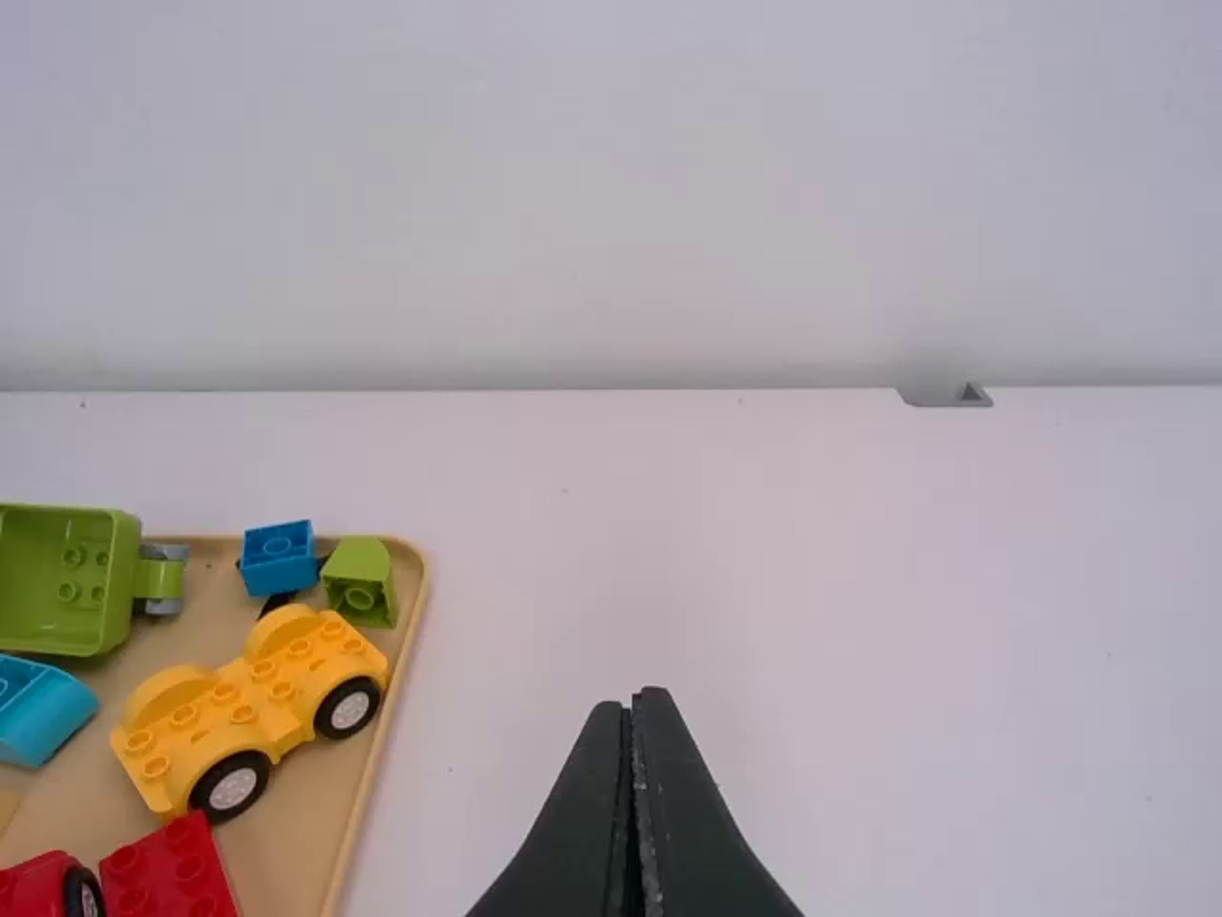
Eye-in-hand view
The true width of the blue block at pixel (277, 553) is 33 mm.
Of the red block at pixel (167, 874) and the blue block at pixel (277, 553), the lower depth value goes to the red block.
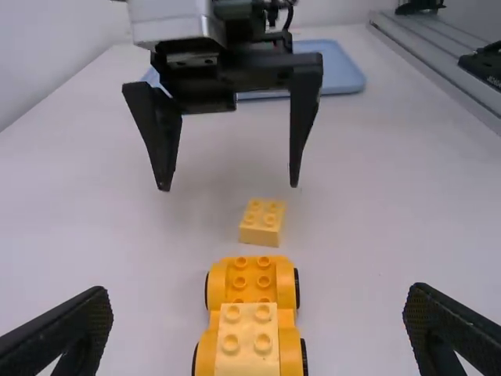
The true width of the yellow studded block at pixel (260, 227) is 31 mm.
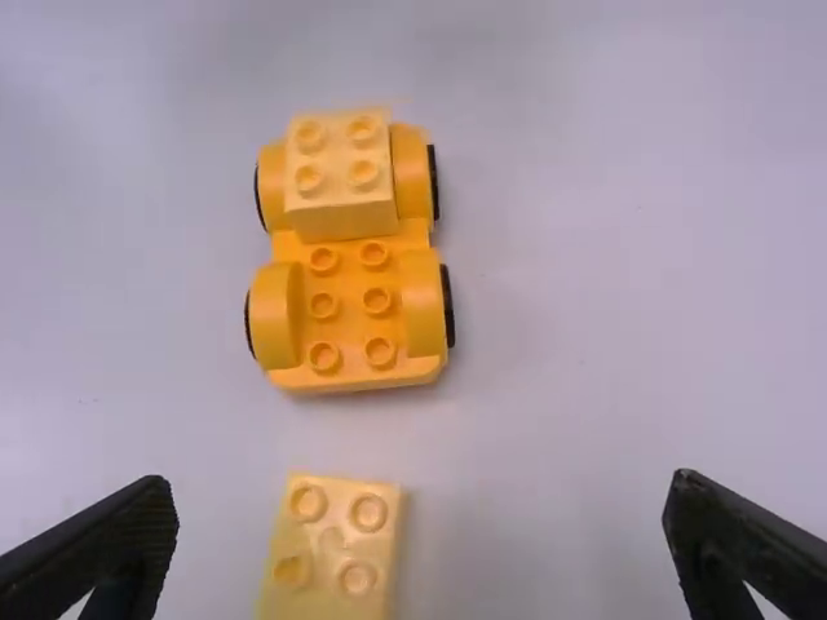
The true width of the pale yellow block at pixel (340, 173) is 31 mm.
